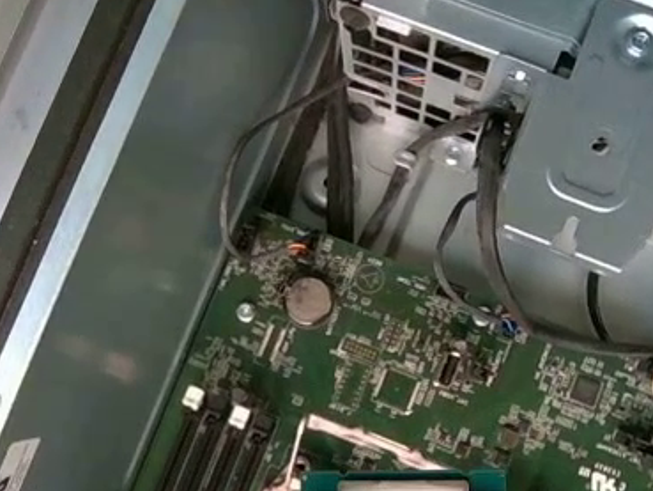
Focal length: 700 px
Work out how far the point at [609, 319] is from the camera's viewpoint. In meters, please. Digits only.
=> 0.301
Find which of the point at [252, 412] and the point at [652, 66] lies farther from the camera.
=> point at [252, 412]
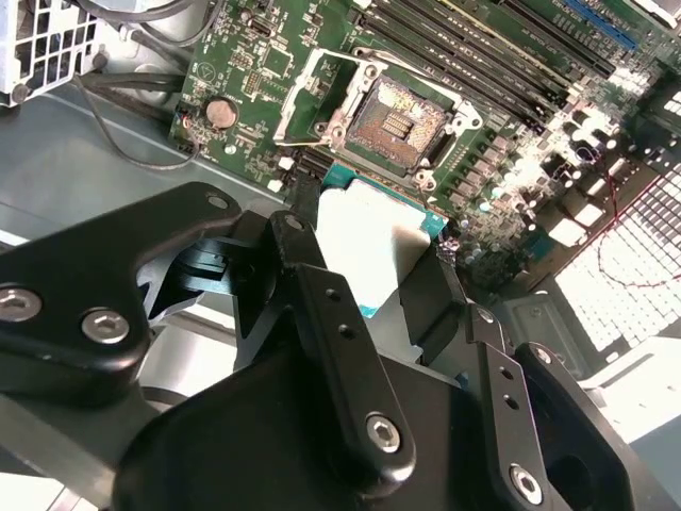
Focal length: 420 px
Work out how far the point at [101, 299] is from the camera's viewpoint. In meters, please. Digits only.
=> 0.065
Find which of the point at [254, 330] and the point at [392, 39] lies farther from the camera.
=> point at [392, 39]
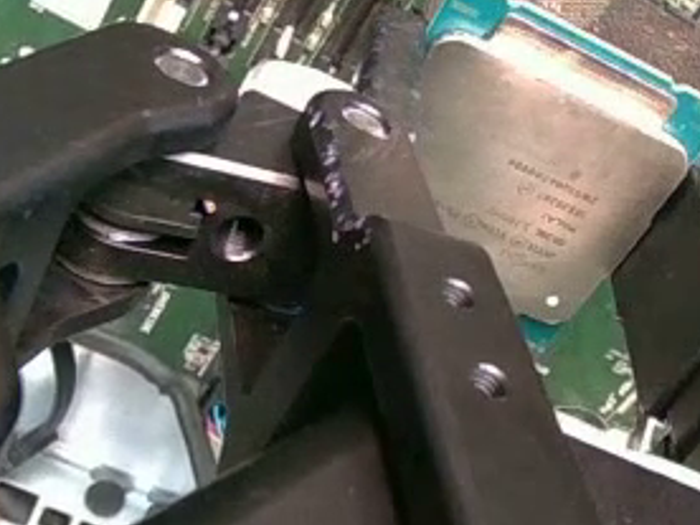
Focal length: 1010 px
Work out how far the point at [62, 455] is from the camera's viewpoint. In meters, please. Digits only.
=> 0.277
Find which of the point at [128, 478] and the point at [673, 252] lies farther from the camera.
=> point at [128, 478]
